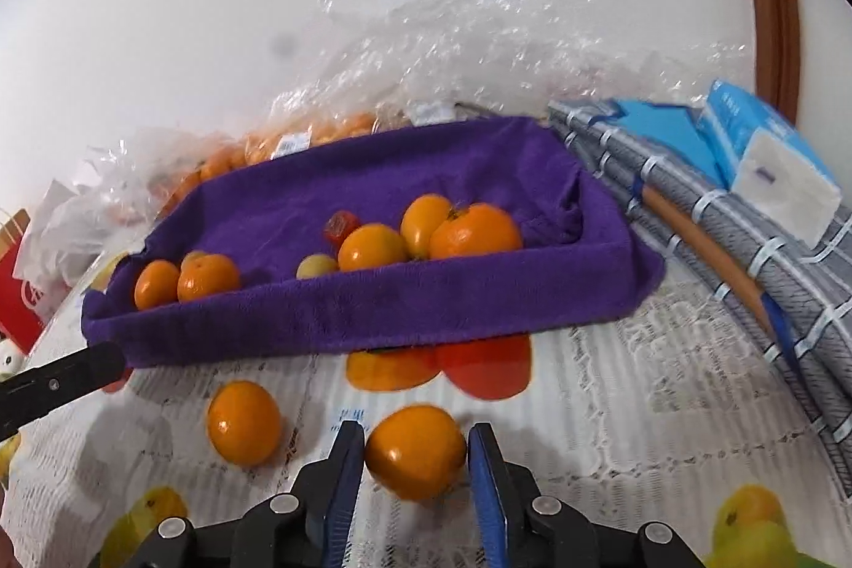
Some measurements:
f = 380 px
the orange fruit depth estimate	11 cm
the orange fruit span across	3 cm
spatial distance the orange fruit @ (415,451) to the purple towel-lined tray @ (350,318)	7 cm
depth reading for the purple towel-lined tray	16 cm
